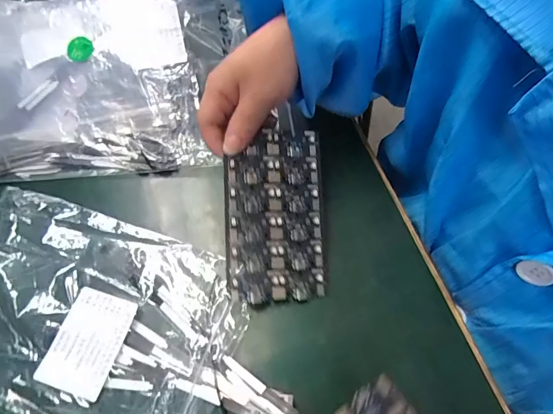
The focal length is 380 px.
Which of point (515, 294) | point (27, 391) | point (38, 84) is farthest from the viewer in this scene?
point (38, 84)

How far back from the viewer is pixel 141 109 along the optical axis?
35.7 cm

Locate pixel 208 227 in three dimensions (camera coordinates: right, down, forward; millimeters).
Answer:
(-59, 18, 332)

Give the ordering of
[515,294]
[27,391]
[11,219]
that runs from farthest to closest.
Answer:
[11,219]
[27,391]
[515,294]

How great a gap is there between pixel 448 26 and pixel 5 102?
0.38 meters

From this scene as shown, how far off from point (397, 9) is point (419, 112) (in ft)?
0.26

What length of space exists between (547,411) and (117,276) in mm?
316

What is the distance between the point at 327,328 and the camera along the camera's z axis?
293 mm

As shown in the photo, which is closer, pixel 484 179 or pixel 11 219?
pixel 484 179

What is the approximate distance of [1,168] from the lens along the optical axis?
35.0cm

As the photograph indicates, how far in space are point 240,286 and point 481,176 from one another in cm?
18.0

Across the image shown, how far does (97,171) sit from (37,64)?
11.7 cm

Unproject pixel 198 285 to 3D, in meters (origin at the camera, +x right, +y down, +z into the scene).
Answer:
(-0.060, 0.061, 0.298)

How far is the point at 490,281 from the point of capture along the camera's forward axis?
0.837ft

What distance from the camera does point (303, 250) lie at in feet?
0.99

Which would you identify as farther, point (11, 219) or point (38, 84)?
point (38, 84)

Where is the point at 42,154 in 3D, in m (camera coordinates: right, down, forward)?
(-0.216, -0.048, 0.356)

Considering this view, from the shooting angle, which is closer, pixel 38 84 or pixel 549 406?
pixel 549 406

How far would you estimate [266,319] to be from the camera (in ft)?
0.97

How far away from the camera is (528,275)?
0.23m

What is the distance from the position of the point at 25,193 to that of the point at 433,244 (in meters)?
0.34

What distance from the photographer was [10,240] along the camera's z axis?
307 mm

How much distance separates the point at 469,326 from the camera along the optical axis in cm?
29.4
